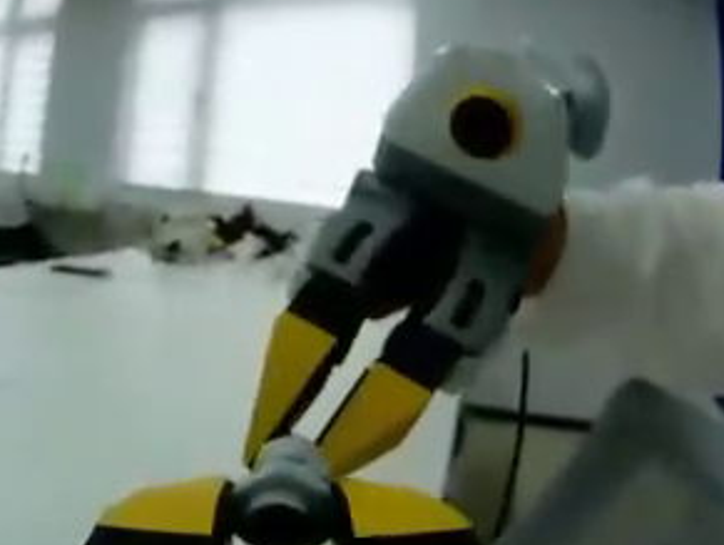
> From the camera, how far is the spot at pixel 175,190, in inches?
100.2 inches
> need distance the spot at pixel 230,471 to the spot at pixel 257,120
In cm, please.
215.7 centimeters
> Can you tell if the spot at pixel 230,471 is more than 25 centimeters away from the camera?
Yes
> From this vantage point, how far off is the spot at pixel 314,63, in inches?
92.1 inches
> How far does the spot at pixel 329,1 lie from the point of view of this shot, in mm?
2282 millimeters
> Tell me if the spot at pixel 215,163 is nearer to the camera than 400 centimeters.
Yes
